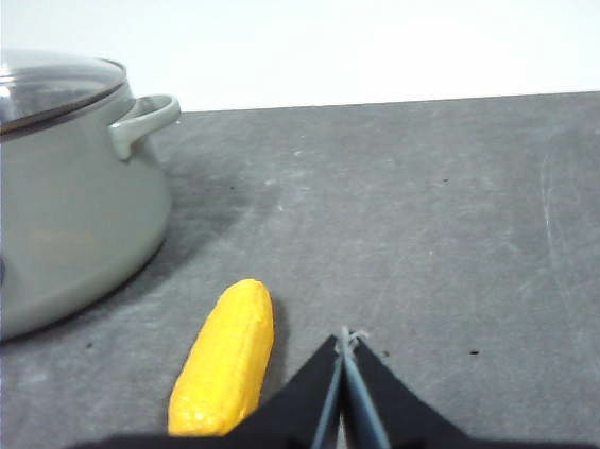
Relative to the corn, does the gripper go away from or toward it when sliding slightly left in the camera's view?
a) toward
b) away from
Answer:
a
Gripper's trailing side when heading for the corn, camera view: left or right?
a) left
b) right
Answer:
b
